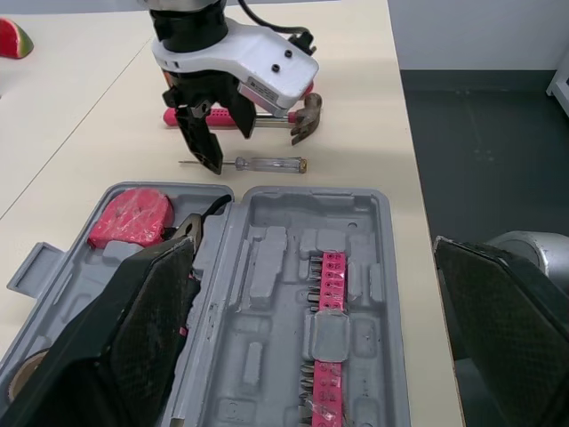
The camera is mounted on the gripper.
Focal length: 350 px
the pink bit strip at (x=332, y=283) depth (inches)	9
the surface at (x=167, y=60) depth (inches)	9
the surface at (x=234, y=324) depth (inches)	9
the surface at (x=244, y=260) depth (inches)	10
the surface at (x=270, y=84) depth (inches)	9
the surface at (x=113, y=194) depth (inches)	12
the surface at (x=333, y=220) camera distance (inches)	11
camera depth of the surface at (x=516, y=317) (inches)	3
